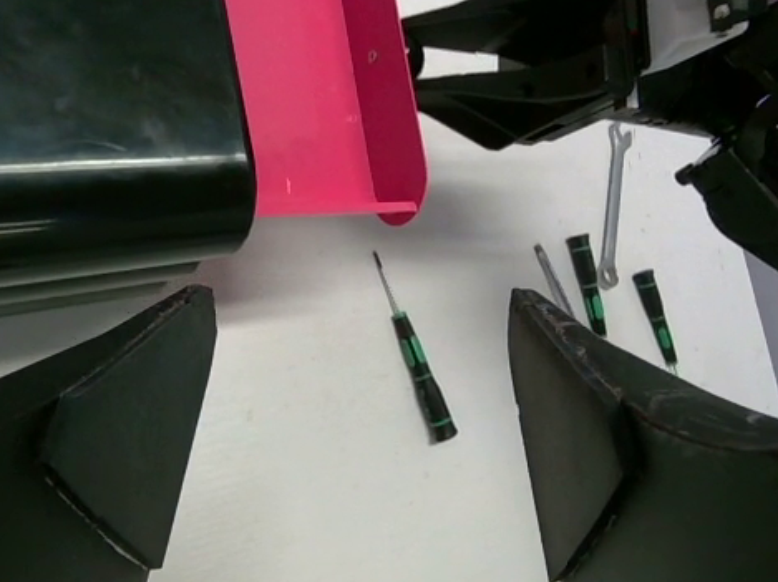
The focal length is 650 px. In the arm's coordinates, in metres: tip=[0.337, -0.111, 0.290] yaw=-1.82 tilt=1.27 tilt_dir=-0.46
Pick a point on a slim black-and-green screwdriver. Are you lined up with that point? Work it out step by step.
Slim black-and-green screwdriver: at (430, 395)
Where the gripper would land if it went straight down: (99, 382)
Error right in the image ≈ 0.225 m
Error up in the image ≈ 0.003 m
Image right, in the arm's axes = (cos(yaw), sin(yaw)) = (cos(-1.82), sin(-1.82)) = (-0.247, -0.969)
Image up, in the arm's axes = (-sin(yaw), cos(yaw)) = (0.969, -0.247)
Move = error right × image right + error up × image up = 0.225 × (-0.247, -0.969) + 0.003 × (0.969, -0.247) = (-0.053, -0.219) m
Goal = tip + move = (0.337, -0.111) + (-0.053, -0.219) = (0.284, -0.330) m
Distance to move = √((-0.053)² + (-0.219)²) = 0.225 m
Lined up (within 0.02 m)? 0.225 ≥ 0.02, so no
